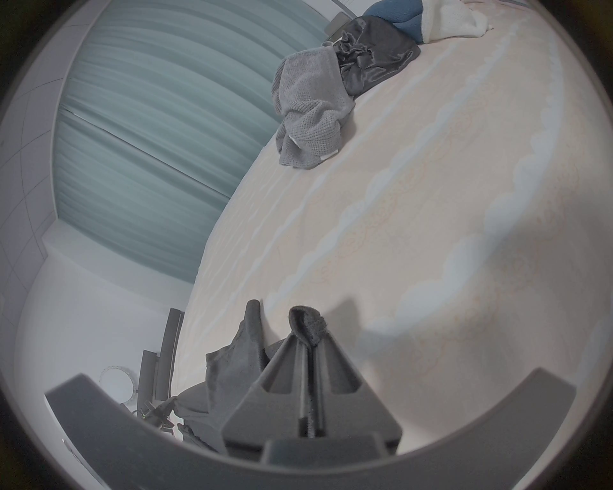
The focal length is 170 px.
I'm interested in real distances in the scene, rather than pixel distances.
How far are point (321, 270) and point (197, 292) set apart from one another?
71.8cm

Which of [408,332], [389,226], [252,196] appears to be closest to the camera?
[408,332]

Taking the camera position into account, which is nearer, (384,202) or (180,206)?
(384,202)

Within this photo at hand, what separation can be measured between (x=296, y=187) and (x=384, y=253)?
170 millimetres

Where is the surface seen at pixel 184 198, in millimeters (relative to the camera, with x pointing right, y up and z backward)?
(-1127, 430, -1293)

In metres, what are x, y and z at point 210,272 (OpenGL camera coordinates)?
(-0.331, -0.096, -0.520)

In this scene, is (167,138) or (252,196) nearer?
(252,196)

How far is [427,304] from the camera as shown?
6.2 centimetres

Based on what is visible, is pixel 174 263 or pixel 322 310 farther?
pixel 174 263

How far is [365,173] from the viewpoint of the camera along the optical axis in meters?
0.130

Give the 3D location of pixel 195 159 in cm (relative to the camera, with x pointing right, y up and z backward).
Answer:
(-88.8, 68.4, -109.3)

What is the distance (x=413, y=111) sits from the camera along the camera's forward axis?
10.9cm

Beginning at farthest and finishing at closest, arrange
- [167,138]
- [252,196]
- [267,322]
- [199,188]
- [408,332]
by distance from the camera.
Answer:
[199,188], [167,138], [252,196], [267,322], [408,332]

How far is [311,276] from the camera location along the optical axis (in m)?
0.130

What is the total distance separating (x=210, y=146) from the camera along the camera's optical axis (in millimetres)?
1054

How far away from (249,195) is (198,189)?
3.735ft

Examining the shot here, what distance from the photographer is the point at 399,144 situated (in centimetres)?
11.0

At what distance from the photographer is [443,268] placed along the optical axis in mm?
62

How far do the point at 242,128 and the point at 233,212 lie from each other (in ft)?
2.733

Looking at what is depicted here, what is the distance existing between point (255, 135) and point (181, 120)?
0.595m

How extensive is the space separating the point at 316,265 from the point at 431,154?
0.115 metres

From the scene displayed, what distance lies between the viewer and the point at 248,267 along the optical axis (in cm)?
24.4

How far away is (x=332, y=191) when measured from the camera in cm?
15.5
